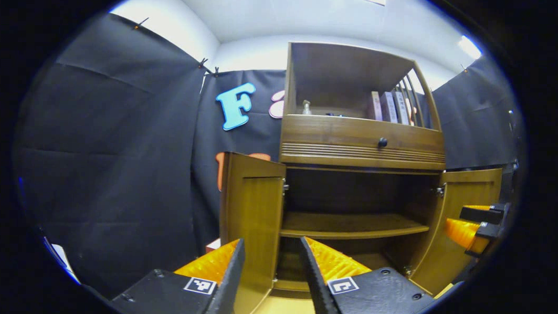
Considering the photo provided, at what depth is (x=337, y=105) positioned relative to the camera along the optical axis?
0.83 meters

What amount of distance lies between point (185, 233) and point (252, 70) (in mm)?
1312

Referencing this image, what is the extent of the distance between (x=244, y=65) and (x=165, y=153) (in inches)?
56.07

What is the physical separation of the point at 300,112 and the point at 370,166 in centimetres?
54.8

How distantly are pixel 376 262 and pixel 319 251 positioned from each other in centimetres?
78.2

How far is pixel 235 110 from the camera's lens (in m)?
0.98

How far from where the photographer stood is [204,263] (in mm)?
84

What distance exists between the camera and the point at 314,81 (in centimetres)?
80.8

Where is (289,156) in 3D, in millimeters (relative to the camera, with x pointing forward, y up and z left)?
(435, 2, -27)

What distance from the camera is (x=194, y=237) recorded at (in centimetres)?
86.6

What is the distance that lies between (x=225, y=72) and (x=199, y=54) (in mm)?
851

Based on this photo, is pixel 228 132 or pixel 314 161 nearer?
pixel 314 161

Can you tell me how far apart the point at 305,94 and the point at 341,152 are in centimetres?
57.5

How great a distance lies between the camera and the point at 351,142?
0.42 m

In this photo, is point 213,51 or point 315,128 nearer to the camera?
point 315,128

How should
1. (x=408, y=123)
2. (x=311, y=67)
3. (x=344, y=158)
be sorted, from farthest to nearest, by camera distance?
(x=311, y=67), (x=408, y=123), (x=344, y=158)

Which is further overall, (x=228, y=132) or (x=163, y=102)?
(x=228, y=132)

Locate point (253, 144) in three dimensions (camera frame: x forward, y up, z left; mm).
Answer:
(935, 83, 142)

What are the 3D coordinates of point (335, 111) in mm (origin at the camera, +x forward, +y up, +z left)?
(826, 279, -299)

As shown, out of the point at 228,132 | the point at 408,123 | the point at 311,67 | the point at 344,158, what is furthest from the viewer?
the point at 228,132

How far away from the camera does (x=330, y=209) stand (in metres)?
0.69

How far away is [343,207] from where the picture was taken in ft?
2.26

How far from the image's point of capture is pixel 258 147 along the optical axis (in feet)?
3.05
